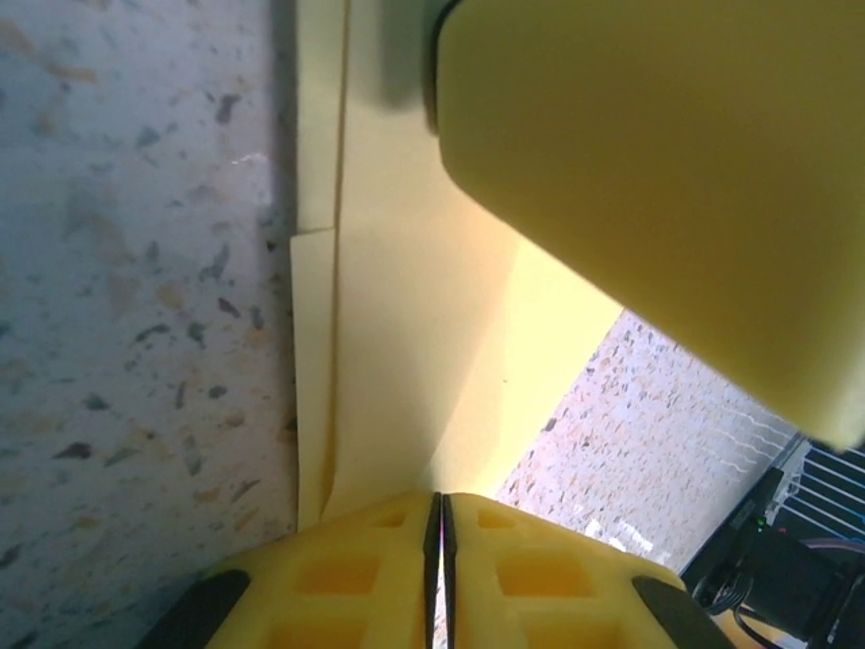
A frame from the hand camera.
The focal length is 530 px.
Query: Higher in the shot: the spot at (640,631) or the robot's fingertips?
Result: the robot's fingertips
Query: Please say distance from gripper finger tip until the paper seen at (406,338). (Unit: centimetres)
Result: 4
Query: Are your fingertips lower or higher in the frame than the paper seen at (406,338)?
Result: lower
